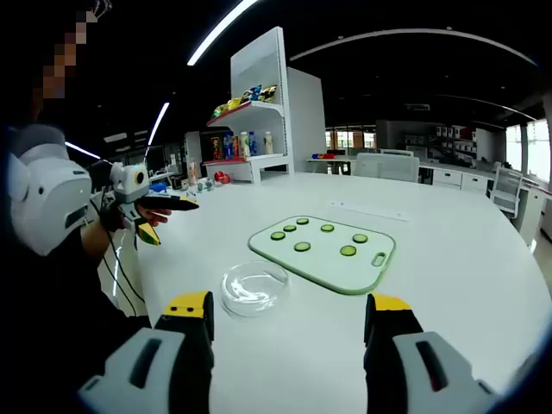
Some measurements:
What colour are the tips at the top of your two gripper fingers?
Yellow and black
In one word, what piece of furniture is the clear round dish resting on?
Table
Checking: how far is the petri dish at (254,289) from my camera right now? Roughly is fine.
10 inches.
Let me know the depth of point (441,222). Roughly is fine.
15 inches.
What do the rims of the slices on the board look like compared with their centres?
Darker green than the centres
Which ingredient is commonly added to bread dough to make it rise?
Yeast
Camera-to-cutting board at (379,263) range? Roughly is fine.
11 inches.
